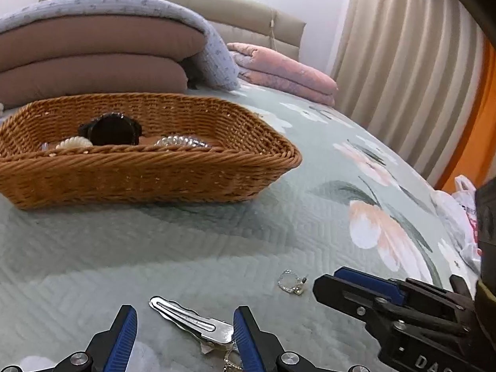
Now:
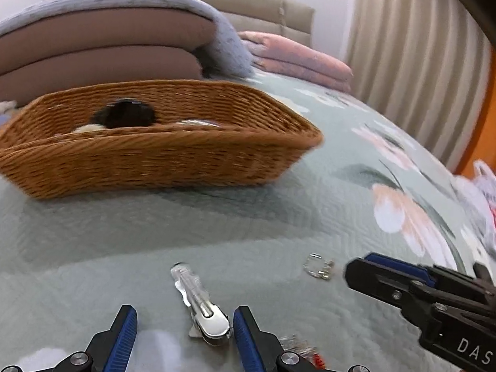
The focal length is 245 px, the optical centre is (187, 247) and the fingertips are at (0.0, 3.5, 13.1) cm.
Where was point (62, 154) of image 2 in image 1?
[50, 169]
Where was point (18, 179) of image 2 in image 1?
[5, 189]
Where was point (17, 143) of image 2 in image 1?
[6, 153]
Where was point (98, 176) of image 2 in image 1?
[83, 189]
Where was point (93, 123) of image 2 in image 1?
[80, 135]
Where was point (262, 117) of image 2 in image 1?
[244, 134]
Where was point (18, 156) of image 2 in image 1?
[8, 168]
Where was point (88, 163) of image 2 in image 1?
[74, 177]
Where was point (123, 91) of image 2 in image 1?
[111, 102]
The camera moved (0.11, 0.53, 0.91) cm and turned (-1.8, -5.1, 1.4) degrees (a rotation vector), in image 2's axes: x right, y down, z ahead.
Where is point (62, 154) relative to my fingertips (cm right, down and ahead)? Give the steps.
Match in image 1: (50, 169)
Lens distortion: too large to triangulate
Depth by eye ≈ 13.0 cm
Right of the camera ≈ -7.7 cm
Down from the camera ≈ -5.8 cm
From the fingertips = (right, down, depth) - fingertips = (-7.7, -5.8, 13.0) - (0.0, 3.5, 13.1) = (-7.7, -9.3, -0.1) cm
Is that point where the fingertips would close? no
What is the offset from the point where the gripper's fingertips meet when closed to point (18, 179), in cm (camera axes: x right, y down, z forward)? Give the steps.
Match in image 1: (5, 189)
Lens distortion: too large to triangulate
Depth by eye ≈ 15.1 cm
Right of the camera ≈ -13.1 cm
Down from the camera ≈ -5.3 cm
From the fingertips = (right, down, depth) - fingertips = (-13.1, -5.3, 15.1) - (0.0, 3.5, 13.1) = (-13.1, -8.8, 2.0) cm
Is that point where the fingertips would close? no
